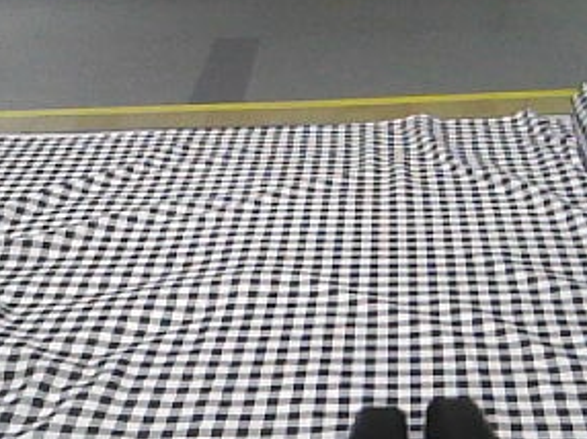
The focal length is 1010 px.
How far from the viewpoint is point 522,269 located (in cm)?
105.3

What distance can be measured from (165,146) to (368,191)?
1.115ft

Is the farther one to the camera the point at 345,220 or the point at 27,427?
the point at 345,220

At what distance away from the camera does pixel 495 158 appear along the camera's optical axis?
132.3 centimetres

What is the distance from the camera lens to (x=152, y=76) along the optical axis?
11.068 feet

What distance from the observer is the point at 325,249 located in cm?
113.9

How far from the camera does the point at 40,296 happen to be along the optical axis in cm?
110.0

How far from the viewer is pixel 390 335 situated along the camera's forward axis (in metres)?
0.967

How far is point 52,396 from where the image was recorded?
0.926 m

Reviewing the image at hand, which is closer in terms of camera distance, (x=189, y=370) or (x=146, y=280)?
(x=189, y=370)

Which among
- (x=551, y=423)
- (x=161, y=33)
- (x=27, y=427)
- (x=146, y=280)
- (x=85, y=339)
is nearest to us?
(x=551, y=423)

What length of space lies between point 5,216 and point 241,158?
0.308 m

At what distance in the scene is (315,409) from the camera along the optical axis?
87.2 centimetres

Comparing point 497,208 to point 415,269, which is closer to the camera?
point 415,269

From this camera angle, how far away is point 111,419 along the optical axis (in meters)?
0.885

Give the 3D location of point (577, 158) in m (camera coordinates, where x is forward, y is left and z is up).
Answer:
(1.291, -0.369, 0.079)

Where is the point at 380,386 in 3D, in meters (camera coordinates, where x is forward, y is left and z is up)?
(0.896, -0.077, -0.148)

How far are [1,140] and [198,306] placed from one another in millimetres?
620

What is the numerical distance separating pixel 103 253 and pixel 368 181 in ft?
1.117

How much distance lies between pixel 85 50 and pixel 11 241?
2.564 meters

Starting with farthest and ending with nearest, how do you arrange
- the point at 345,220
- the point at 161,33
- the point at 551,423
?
the point at 161,33
the point at 345,220
the point at 551,423

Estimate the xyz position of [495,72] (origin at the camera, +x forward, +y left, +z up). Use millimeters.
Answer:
(3172, -639, 466)

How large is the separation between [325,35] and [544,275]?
2717mm
